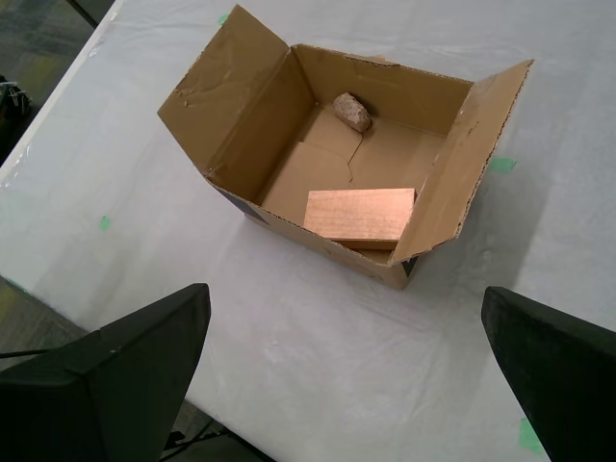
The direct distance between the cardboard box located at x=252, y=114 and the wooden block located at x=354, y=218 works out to 17.9 centimetres.
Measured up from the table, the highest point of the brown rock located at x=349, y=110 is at 4.4 centimetres.
